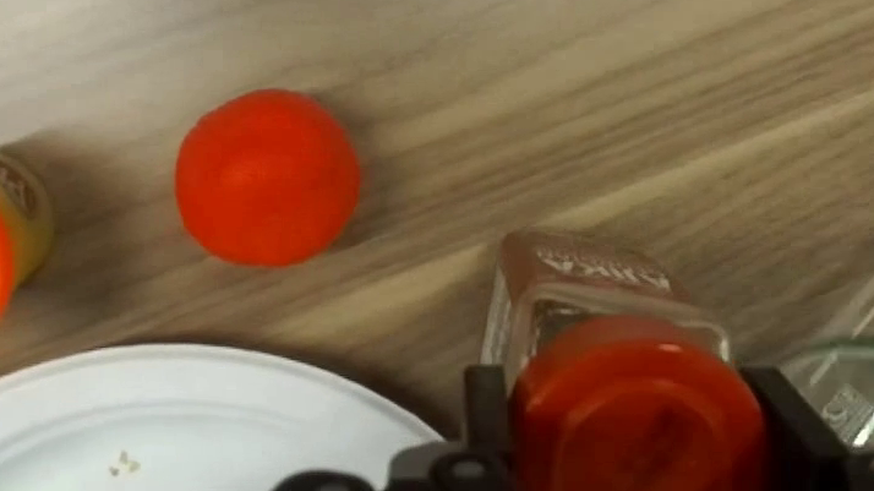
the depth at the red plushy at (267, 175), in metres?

0.199 metres, roughly.

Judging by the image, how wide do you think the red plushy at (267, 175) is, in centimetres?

Looks like 4.5 centimetres.

